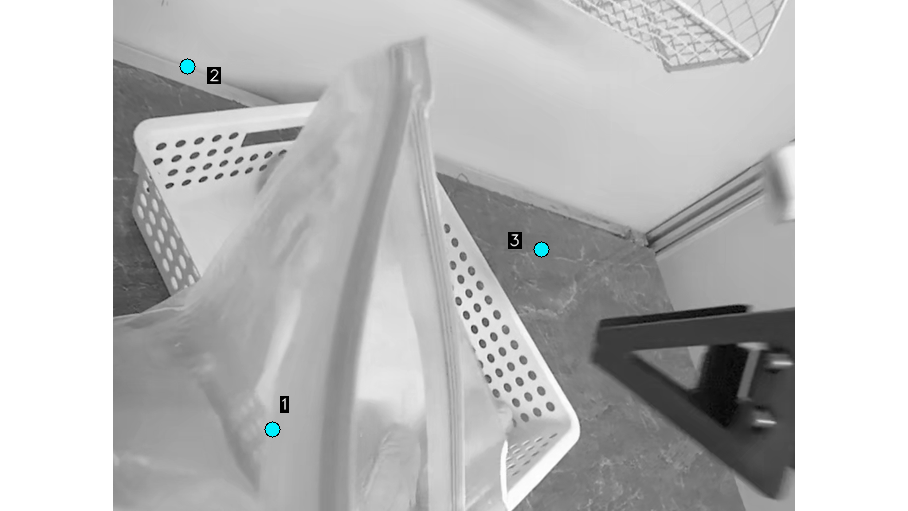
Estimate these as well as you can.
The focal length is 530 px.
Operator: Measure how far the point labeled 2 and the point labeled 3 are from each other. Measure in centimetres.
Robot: 46.4 centimeters.
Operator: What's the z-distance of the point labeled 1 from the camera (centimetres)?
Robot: 7.2 centimeters.
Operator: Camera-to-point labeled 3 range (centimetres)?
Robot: 72.9 centimeters.
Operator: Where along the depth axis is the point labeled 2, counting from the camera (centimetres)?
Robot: 50.5 centimeters.
